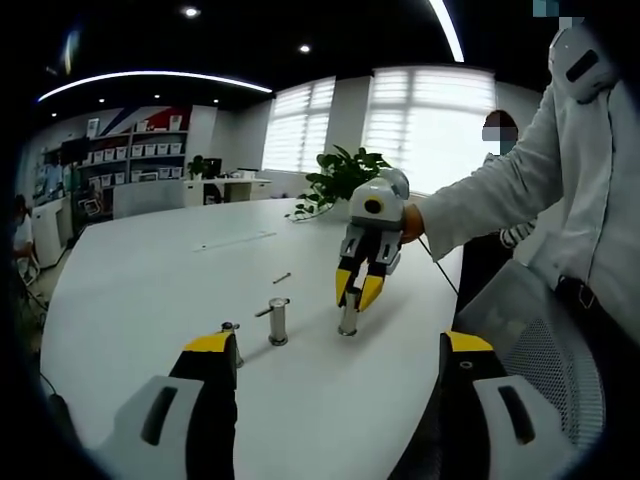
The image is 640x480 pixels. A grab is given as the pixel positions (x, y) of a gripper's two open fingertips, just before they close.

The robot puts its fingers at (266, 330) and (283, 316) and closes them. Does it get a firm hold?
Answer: No

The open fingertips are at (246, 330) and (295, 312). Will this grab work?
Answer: Yes

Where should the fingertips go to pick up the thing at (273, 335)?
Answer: [[258, 336], [290, 311]]

